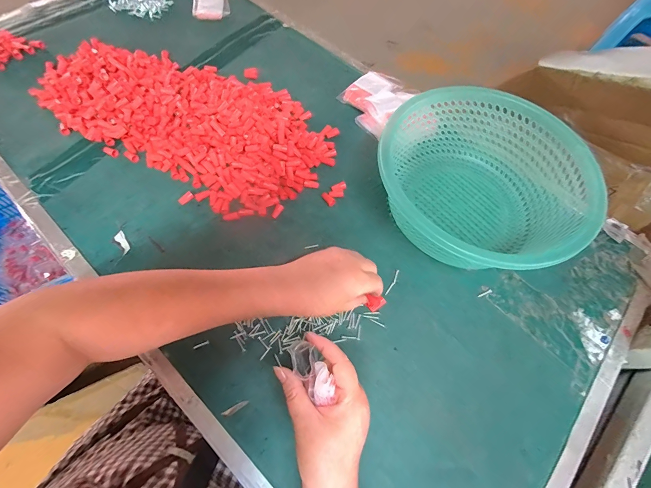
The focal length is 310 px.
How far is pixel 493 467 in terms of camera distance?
33.4cm

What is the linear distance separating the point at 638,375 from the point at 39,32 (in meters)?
1.18

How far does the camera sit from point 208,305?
0.994 ft

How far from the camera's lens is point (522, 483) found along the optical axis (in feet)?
1.08

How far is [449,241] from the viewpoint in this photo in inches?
17.74

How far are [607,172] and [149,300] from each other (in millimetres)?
1037

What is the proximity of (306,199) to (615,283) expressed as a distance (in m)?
0.46

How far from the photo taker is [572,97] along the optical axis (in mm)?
1068

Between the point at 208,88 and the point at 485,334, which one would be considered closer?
the point at 485,334

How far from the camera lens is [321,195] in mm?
474

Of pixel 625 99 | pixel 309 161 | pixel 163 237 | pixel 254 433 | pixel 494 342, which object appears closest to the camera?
pixel 254 433

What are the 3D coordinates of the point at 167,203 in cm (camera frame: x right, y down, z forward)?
(-23.6, -6.0, 46.6)

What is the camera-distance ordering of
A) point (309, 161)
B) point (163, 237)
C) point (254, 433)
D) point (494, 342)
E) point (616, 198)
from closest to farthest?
point (254, 433), point (494, 342), point (163, 237), point (309, 161), point (616, 198)

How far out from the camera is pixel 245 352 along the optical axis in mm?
377

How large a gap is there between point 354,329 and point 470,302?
0.16 m

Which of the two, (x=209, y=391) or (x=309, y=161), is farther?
(x=309, y=161)

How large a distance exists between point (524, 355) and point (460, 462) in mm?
151

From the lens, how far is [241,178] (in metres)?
0.47

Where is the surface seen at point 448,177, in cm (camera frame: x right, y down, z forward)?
(20.0, -10.8, 50.8)

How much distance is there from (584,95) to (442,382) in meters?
1.19

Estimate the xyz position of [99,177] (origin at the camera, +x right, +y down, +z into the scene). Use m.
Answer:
(-0.350, -0.103, 0.484)

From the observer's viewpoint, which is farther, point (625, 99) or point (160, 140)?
point (625, 99)

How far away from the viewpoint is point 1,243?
123.0 centimetres
